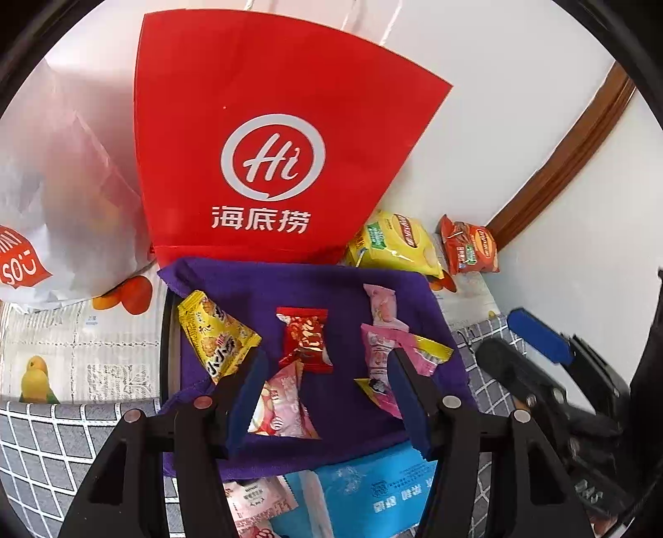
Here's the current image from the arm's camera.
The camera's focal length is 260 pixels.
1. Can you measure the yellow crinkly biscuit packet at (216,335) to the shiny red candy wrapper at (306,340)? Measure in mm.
90 millimetres or so.
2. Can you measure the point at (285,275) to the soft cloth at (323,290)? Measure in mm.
53 millimetres or so.
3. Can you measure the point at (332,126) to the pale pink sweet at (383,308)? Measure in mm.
216 millimetres or so.
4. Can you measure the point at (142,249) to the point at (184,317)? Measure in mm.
108 millimetres or so.
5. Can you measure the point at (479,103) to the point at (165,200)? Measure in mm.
417 millimetres or so.
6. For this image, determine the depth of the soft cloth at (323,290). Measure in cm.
Roughly 31.1 centimetres from the viewpoint.
